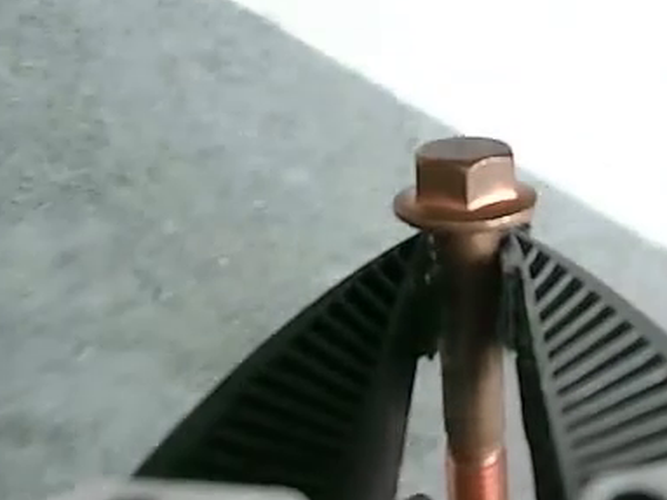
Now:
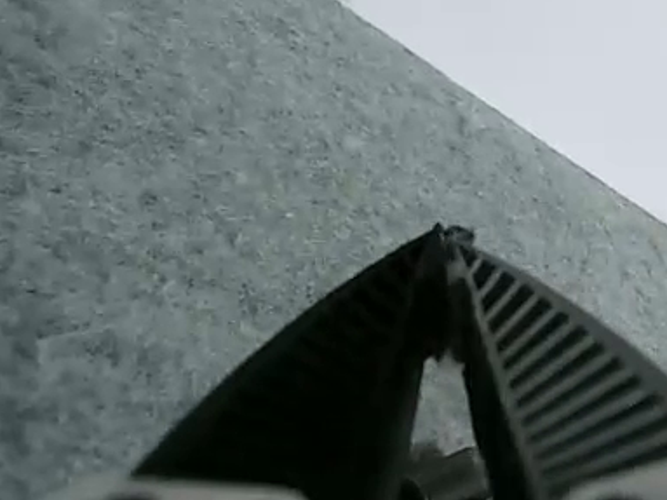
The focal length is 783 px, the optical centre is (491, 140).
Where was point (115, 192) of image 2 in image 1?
[27, 257]
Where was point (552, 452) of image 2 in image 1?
on the gripper
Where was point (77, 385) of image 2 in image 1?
out of view
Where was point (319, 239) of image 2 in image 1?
[256, 284]
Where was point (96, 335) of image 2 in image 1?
[1, 417]
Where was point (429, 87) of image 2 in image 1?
[376, 109]
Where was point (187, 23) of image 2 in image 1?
[109, 64]
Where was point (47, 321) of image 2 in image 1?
out of view
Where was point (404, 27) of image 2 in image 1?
[348, 48]
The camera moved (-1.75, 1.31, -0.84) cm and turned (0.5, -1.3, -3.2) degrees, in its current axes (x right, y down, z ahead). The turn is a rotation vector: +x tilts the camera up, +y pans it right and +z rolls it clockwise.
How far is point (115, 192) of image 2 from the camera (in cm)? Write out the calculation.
In image 1: (27, 257)
Lens distortion: small
Corrected for the turn = (27, 257) rotated by (-0.5, 1.3, 3.2) degrees = (44, 237)
Disparity in x = 44 - 115 = -71 px
Pixels from centre = 44 - 491 = -447 px
Depth = (focal length * move right - pixels from centre * move ahead) / disparity = (783 * (-1.75) - (-447) * (-0.84)) / (-71) = (-1370.25 - 375.48) / (-71) = -1745.73 / (-71) = 24.6 cm
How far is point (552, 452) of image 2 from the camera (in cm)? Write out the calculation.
In image 1: it moves with the camera, so can't triangulate
Depth ~ 8.1 cm
